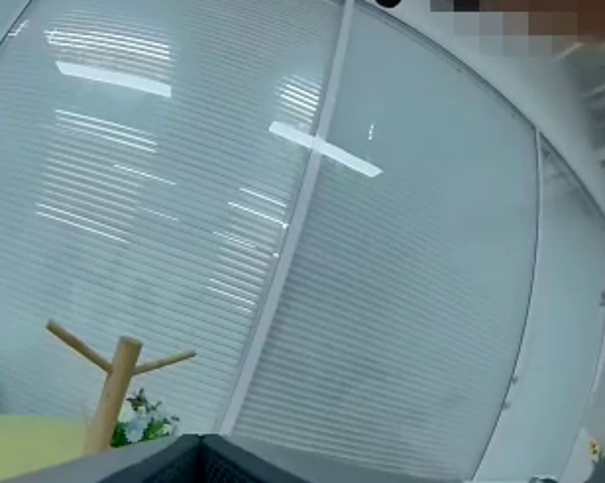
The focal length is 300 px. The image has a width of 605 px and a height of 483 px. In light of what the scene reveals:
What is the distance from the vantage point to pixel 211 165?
779 mm

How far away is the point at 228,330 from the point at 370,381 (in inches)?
18.11

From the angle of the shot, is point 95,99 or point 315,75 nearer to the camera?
point 95,99

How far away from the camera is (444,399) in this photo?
970 mm

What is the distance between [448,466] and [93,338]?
1316mm

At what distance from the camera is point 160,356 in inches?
25.63

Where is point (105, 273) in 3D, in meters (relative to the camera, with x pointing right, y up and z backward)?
(-0.487, -0.071, -0.628)

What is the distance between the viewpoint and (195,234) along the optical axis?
73.4 centimetres

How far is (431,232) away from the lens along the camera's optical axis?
1.024 meters

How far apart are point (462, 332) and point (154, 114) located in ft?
3.948

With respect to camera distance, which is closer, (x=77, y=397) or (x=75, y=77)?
(x=77, y=397)

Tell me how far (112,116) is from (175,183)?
0.900 feet

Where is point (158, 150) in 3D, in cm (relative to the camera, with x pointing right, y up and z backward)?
(-37.0, 26.0, -73.0)

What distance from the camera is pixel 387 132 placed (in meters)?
1.024

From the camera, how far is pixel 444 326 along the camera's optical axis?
998 mm

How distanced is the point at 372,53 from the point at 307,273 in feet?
2.799

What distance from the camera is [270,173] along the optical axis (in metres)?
0.840

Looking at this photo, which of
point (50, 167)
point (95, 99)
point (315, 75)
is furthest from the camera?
point (315, 75)

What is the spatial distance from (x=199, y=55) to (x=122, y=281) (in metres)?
0.720

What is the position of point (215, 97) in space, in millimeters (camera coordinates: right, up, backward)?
(-228, 428, -818)

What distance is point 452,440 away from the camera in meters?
0.974

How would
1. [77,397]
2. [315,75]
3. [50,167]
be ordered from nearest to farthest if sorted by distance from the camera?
[77,397] < [50,167] < [315,75]
